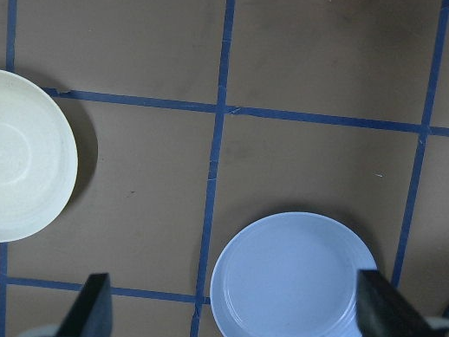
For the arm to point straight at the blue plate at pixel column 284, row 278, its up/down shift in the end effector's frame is 15.4 cm down.
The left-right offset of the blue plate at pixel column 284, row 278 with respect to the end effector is 9.0 cm to the right.
